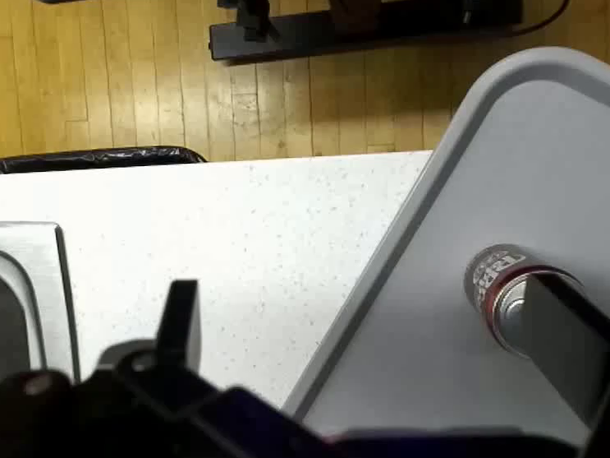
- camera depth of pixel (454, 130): 0.436 metres
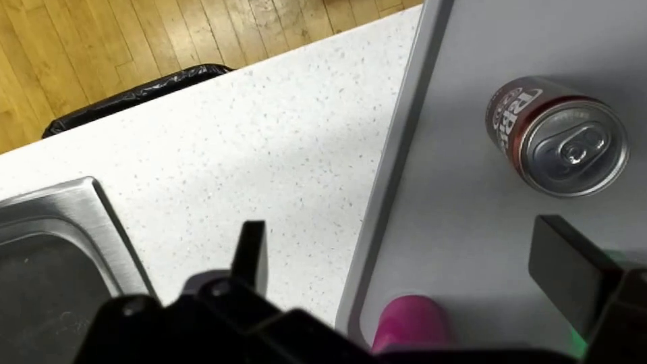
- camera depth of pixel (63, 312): 0.483 metres
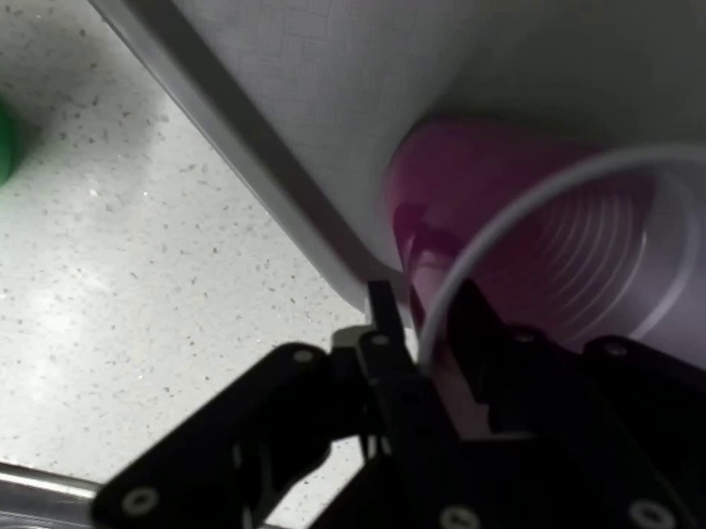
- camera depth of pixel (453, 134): 0.190 metres
